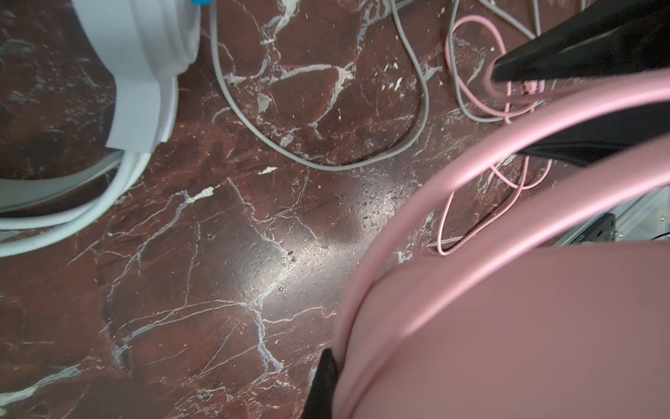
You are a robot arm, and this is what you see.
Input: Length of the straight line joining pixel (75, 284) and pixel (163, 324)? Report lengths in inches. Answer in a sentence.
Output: The Euclidean distance from pixel (75, 284) to pixel (163, 324) measures 2.5 inches.
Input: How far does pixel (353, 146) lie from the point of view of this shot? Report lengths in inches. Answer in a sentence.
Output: The range from the camera to pixel (353, 146) is 9.6 inches.
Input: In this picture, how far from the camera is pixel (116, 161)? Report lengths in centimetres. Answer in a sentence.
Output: The z-distance from the camera to pixel (116, 161) is 14.8 centimetres.
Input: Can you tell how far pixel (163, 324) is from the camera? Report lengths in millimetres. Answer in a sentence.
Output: The distance from the camera to pixel (163, 324) is 219 millimetres.
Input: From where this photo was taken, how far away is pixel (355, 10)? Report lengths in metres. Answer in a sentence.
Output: From the viewpoint of this photo, pixel (355, 10) is 0.217 metres away.
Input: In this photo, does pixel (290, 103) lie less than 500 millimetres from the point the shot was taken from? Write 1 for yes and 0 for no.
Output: 1
